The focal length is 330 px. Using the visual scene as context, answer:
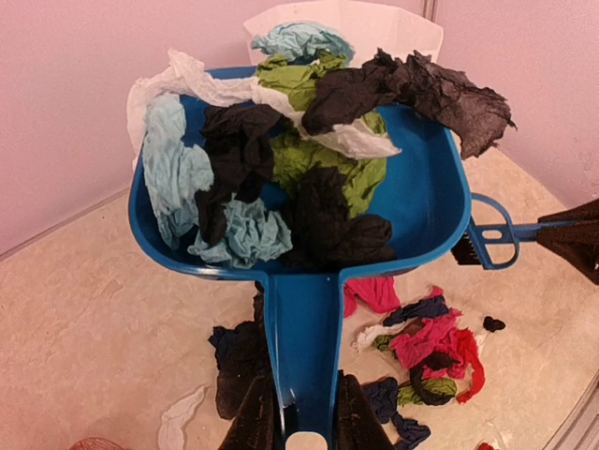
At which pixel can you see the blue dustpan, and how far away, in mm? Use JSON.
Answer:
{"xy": [421, 197], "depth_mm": 122}

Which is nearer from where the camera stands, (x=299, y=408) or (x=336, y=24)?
(x=299, y=408)

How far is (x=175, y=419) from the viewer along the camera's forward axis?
1.064ft

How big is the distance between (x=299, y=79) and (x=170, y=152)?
0.052m

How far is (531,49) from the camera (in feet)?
1.604

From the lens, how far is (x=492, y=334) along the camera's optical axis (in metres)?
0.373

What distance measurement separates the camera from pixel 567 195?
0.553 metres

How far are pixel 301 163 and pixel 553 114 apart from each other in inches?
27.16

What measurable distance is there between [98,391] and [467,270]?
53.9cm

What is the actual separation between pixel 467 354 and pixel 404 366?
7.6cm

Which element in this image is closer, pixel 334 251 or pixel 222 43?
pixel 334 251

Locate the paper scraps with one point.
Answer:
(282, 169)

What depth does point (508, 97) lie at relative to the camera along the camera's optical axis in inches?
23.55

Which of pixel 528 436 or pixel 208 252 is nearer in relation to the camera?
pixel 208 252

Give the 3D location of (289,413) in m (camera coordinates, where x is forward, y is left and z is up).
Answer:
(0.081, 0.003, -0.052)

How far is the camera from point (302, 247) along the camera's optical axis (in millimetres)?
104

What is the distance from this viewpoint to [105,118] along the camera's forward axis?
1.556 feet

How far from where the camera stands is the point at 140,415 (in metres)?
0.324

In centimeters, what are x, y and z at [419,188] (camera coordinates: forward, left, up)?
(12.3, -4.6, 1.4)
